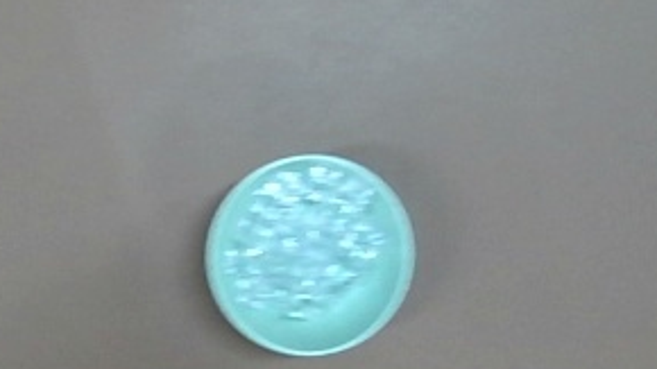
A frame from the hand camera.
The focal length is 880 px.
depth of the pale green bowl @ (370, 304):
23.9 in.
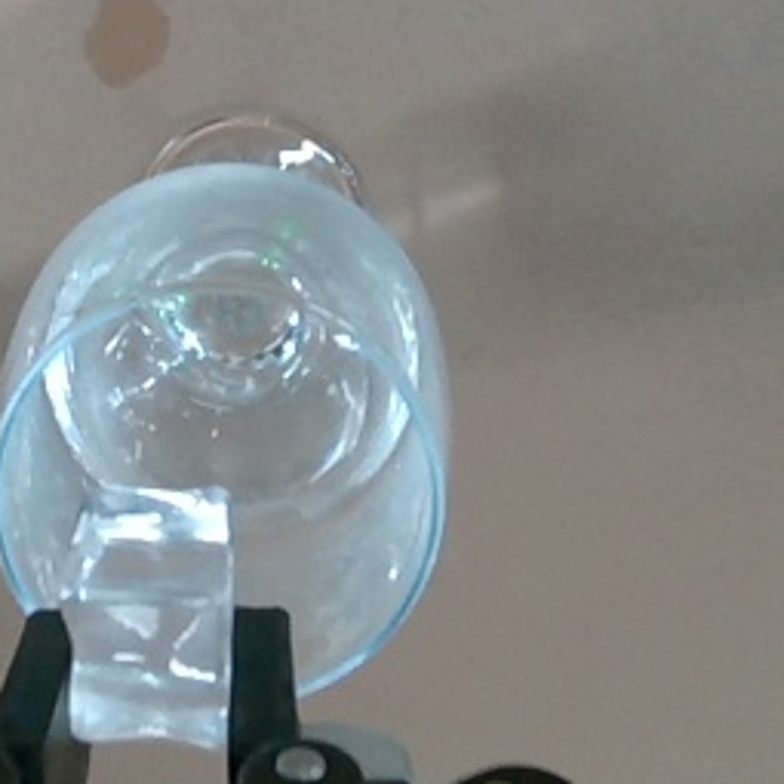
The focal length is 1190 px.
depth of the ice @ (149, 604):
6.0 in.
